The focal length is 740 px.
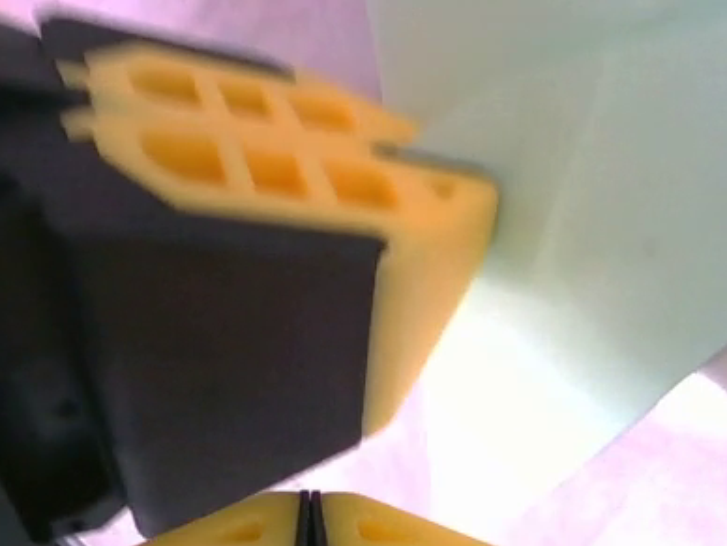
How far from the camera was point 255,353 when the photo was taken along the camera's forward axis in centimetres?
8.6

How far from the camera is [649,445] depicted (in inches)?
4.44

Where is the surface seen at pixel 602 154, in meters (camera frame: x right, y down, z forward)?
(0.033, -0.017, 0.106)

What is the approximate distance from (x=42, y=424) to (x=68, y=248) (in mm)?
31

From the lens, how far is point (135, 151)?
8.1cm

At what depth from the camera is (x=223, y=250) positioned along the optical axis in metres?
0.075

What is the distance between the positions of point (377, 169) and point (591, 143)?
0.031 metres

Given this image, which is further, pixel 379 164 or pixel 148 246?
pixel 379 164

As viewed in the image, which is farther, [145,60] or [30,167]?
[145,60]

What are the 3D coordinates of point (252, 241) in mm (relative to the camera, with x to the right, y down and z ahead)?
(-12, -3, 77)

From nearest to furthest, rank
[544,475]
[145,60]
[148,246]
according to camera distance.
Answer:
[148,246], [145,60], [544,475]

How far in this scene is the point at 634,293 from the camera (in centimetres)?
10.8

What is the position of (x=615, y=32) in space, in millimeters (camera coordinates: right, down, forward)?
(34, -32, 101)

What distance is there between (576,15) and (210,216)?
61 millimetres

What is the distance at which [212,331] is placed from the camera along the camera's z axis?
8.1cm

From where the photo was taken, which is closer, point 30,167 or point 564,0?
point 30,167

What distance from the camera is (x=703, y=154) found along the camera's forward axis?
0.317 ft

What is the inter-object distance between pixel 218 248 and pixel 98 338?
0.016 m

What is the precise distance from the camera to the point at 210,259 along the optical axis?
75 millimetres

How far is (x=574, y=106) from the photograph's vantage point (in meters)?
0.107

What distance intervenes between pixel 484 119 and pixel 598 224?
25mm

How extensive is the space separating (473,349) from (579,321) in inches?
0.89

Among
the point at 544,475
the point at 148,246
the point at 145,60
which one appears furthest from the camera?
the point at 544,475
